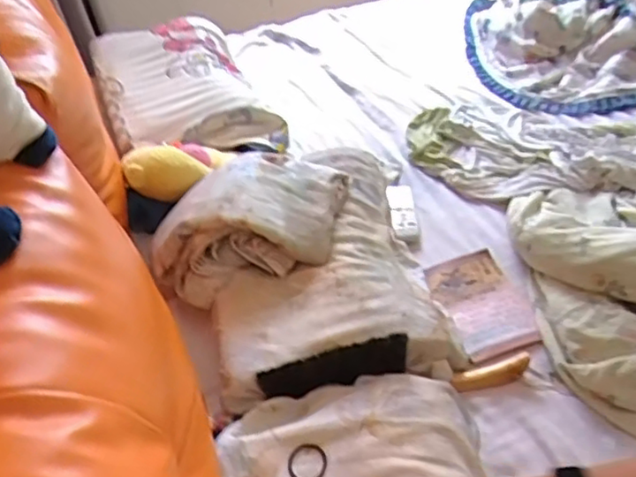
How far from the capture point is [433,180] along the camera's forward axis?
4.437 feet

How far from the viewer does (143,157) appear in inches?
47.97

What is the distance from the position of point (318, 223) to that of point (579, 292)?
44.4cm

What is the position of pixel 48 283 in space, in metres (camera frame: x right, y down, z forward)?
(-0.266, 0.044, 0.630)

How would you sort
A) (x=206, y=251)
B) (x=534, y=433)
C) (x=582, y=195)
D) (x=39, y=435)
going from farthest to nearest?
(x=582, y=195), (x=206, y=251), (x=534, y=433), (x=39, y=435)

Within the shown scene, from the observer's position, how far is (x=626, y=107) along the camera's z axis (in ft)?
4.69

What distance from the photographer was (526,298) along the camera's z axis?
3.607 feet

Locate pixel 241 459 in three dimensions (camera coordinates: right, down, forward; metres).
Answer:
(-0.101, 0.292, 0.844)

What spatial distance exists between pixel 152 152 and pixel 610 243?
82.6cm

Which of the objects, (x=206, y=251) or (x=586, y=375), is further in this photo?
(x=206, y=251)

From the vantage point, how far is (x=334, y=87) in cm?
165.8

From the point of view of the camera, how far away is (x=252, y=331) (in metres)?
0.99

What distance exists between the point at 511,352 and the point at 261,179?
52.4 cm

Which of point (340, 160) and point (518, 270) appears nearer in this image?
point (518, 270)

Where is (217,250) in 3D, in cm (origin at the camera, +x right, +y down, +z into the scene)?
(-17.1, 2.0, 109.0)

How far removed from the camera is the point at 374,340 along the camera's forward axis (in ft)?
3.03

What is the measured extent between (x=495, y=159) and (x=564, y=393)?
57.2 cm

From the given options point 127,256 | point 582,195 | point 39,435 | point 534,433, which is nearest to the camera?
point 39,435

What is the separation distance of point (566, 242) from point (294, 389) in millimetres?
503

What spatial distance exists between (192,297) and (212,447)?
0.32m

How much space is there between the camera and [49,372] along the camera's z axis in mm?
553

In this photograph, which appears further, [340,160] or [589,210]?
[340,160]

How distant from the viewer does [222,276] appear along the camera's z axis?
1097mm
